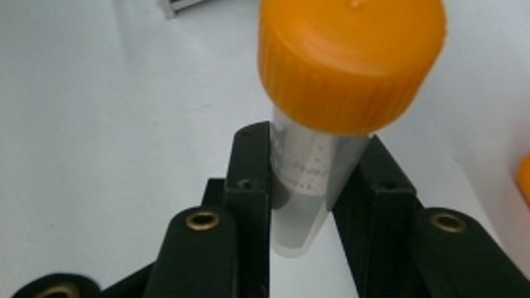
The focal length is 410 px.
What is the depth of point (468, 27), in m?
0.26
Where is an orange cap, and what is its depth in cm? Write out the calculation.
Position in the image: (353, 19)
Edge pixels: (261, 36), (442, 44)
Apparent span = √((442 − 261)² + (44 − 36)²) = 181 px
Physical span ≈ 2.1 cm
Distance = focal length × physical span / apparent span = 410 × 2.1 / 181 = 4.8 cm
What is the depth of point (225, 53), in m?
0.27
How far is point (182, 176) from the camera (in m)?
0.23
